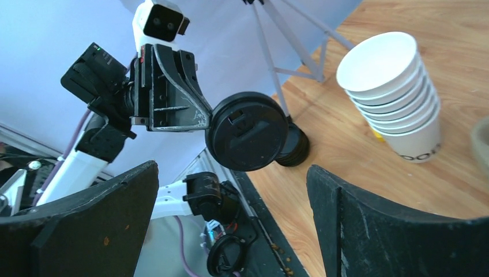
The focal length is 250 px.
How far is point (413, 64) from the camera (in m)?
0.263
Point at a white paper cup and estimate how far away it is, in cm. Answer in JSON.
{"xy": [377, 64], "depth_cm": 28.6}
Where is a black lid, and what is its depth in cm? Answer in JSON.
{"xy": [247, 132], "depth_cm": 24.6}
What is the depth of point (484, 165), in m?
0.284
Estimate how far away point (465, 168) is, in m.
0.355
